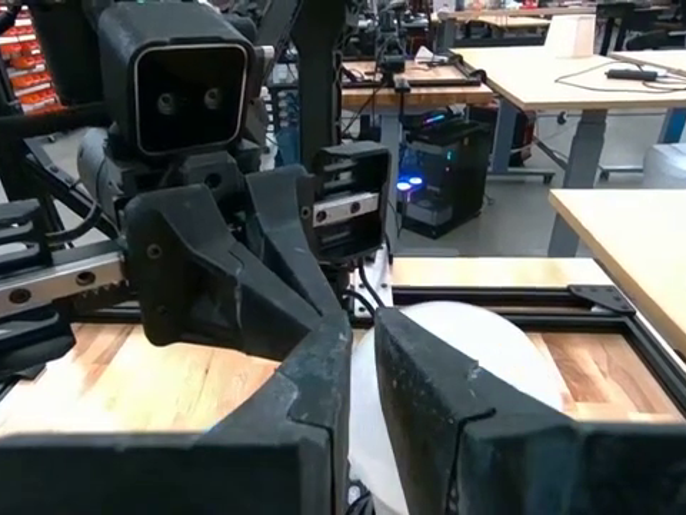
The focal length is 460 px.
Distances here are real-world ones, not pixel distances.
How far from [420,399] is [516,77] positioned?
2064mm

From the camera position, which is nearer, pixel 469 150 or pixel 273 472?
pixel 273 472

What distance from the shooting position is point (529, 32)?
3202mm

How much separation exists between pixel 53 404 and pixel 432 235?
6.596 ft

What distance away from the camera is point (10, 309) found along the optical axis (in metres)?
0.146

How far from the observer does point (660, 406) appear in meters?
0.469

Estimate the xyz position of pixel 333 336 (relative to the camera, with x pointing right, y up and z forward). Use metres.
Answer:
(-0.002, -0.015, 0.087)

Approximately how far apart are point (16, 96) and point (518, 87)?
1.630m

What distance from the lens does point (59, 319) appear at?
16.3cm

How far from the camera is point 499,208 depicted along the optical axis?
2609 mm

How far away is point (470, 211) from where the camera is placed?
8.166 ft

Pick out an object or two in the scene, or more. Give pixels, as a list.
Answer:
- bulb [489, 364]

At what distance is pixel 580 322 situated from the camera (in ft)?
1.857

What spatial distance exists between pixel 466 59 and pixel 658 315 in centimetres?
203.2

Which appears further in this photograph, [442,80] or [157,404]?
[442,80]

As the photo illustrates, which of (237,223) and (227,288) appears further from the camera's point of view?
(237,223)

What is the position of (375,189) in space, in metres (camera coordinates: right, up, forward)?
(0.016, 0.035, 0.238)

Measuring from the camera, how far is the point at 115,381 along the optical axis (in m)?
0.511
